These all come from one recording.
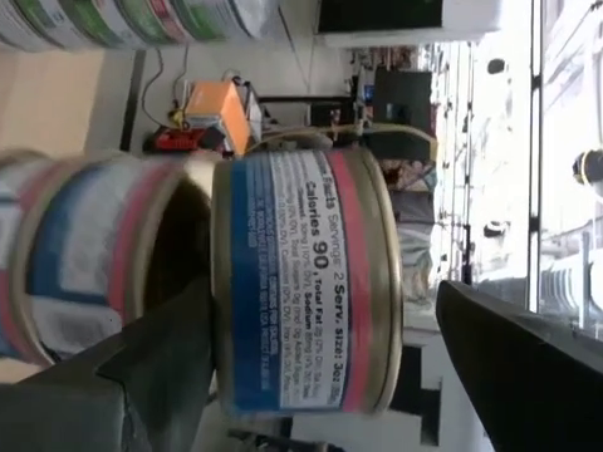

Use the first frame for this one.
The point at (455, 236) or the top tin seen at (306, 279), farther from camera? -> the point at (455, 236)
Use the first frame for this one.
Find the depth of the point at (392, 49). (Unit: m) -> ~5.13 metres
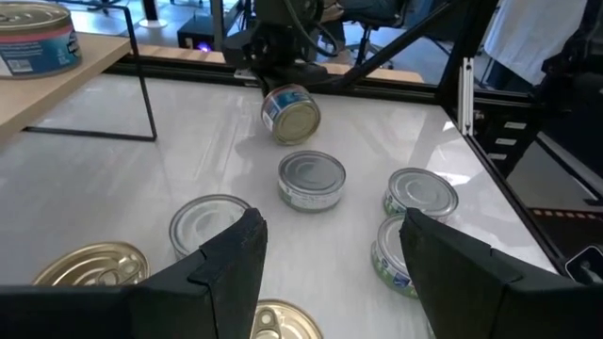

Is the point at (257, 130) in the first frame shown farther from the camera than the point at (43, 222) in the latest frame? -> yep
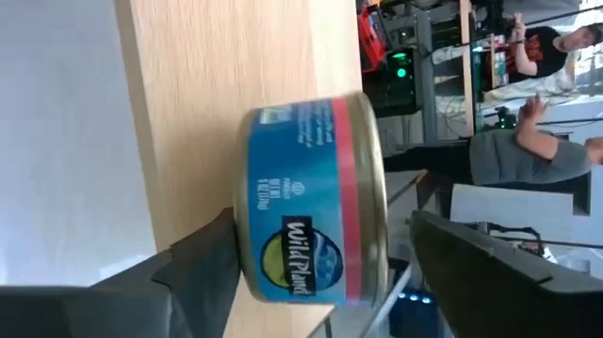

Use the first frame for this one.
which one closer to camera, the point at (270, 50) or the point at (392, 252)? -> the point at (392, 252)
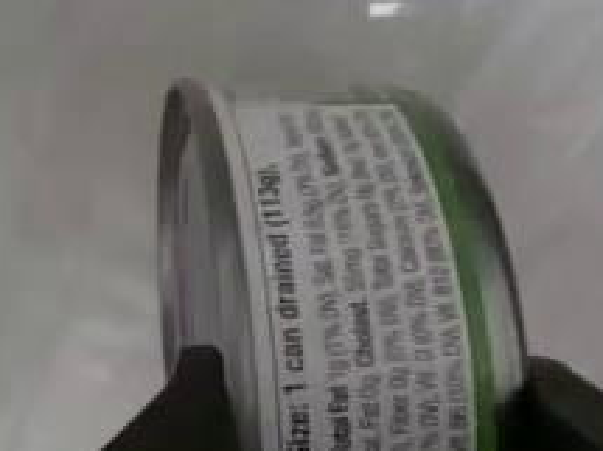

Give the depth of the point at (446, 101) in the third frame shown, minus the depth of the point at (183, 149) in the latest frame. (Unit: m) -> 2.36 metres
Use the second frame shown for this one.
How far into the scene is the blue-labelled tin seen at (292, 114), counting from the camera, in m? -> ~0.43 metres
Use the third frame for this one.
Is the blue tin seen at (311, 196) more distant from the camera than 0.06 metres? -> yep
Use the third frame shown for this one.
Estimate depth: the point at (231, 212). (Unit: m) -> ~0.11 metres
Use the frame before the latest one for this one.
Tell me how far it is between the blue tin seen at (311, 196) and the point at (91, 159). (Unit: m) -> ~0.21 metres
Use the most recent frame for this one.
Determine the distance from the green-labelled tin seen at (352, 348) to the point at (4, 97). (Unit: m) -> ~0.09 metres
